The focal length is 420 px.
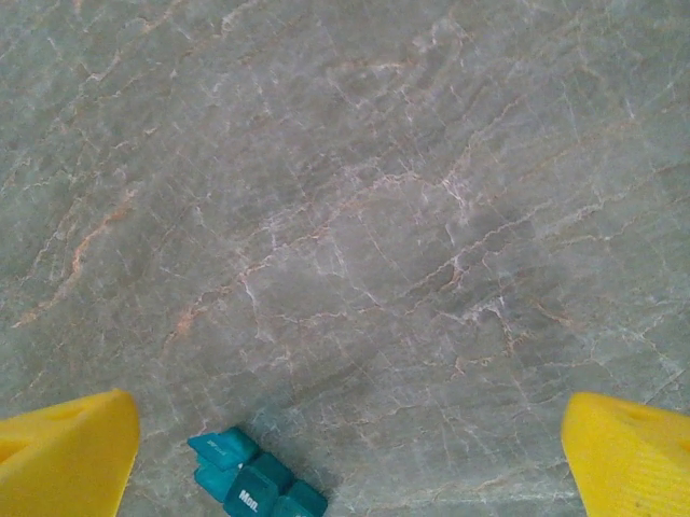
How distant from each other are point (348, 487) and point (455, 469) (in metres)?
0.07

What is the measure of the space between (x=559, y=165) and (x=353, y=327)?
0.15 metres

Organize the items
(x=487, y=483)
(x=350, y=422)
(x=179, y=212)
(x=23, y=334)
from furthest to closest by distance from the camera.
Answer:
1. (x=23, y=334)
2. (x=179, y=212)
3. (x=350, y=422)
4. (x=487, y=483)

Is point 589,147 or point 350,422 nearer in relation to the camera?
point 589,147

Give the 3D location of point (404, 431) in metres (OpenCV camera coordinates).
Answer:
(0.033, 0.106, 0.252)

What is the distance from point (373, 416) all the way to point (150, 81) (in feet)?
0.91

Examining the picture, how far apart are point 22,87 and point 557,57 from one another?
40.1 cm

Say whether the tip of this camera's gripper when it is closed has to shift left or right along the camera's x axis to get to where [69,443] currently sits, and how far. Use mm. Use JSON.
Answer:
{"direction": "left", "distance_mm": 48}

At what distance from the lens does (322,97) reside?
25.8 centimetres

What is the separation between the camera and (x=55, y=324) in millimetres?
348

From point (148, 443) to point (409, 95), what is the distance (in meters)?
0.31

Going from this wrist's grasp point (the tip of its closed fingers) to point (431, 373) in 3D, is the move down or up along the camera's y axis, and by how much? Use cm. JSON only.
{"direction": "down", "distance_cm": 3.4}

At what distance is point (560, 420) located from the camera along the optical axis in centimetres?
22.3

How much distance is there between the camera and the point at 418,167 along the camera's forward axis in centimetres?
24.0

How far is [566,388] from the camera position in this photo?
221 mm

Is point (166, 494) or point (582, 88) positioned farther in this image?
point (166, 494)

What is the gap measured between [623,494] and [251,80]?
0.28m

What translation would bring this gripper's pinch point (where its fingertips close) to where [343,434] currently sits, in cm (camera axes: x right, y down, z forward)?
(-0.4, 7.9, 17.3)

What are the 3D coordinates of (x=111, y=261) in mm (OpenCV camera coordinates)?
(-183, 5, 323)

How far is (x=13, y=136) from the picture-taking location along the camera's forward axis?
1.153 feet

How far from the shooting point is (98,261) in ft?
1.07

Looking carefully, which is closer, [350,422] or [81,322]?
[350,422]

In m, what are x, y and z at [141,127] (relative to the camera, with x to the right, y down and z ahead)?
(-0.152, -0.093, 0.306)

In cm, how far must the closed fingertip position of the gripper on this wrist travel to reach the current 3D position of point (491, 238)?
16.3

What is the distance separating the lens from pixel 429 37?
0.23m

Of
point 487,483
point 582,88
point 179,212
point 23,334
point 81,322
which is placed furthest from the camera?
point 23,334

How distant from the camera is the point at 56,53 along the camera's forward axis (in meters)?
0.33
